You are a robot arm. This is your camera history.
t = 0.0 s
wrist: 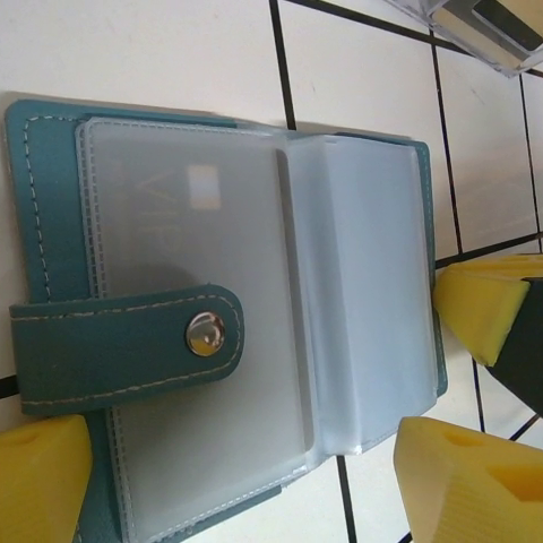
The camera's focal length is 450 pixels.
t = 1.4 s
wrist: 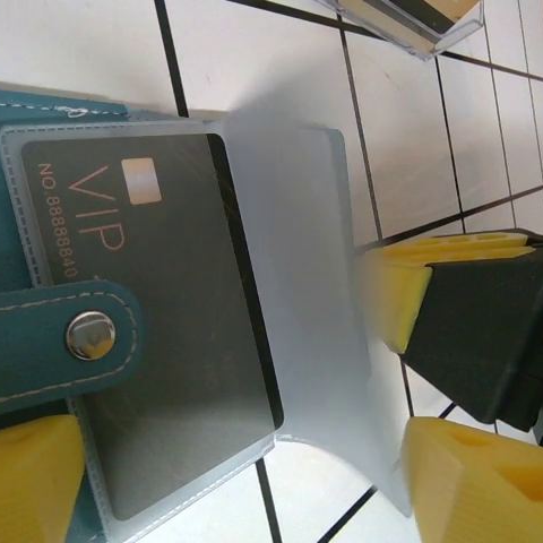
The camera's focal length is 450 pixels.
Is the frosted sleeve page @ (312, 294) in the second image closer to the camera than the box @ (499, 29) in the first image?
Yes.
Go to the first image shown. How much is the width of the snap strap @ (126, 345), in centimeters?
2 centimeters.
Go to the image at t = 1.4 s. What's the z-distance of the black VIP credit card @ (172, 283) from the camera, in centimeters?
11 centimeters.
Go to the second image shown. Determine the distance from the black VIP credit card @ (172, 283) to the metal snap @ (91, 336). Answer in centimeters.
3 centimeters.
